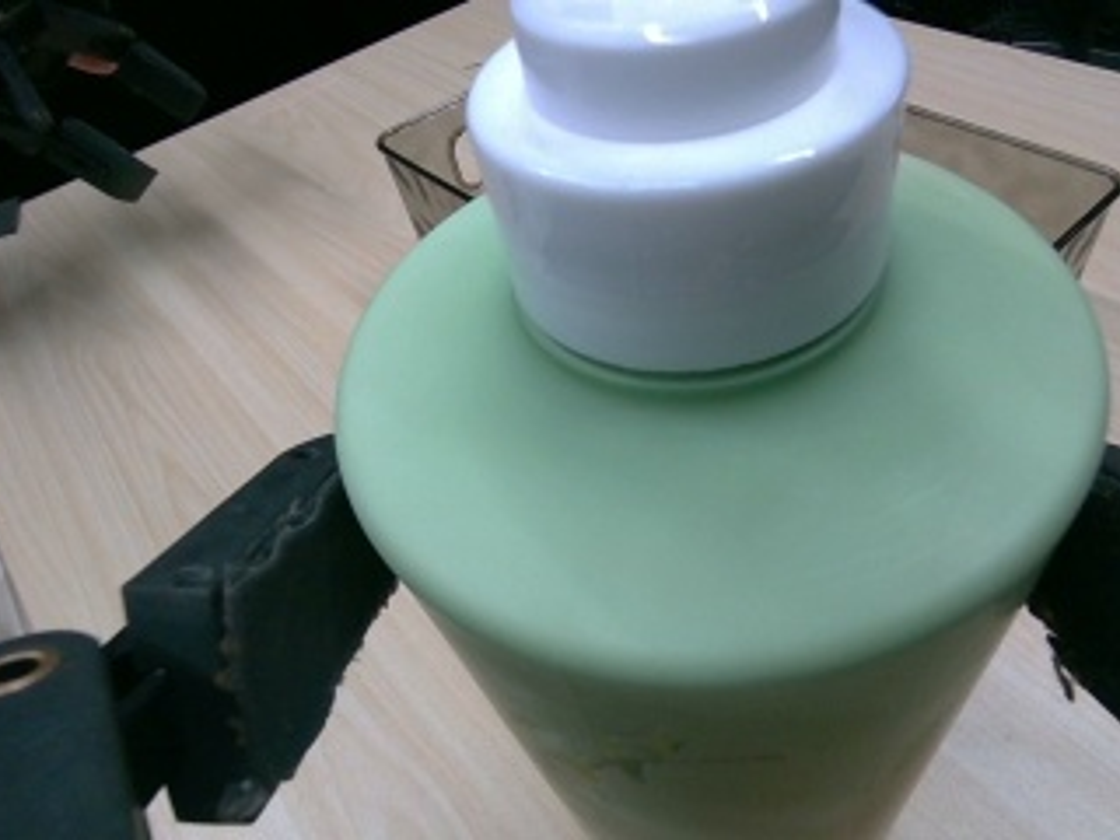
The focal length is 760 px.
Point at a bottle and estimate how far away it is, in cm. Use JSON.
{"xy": [722, 390], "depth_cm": 6.5}
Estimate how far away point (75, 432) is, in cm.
34.7
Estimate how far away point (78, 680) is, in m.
0.058
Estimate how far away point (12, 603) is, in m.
0.310
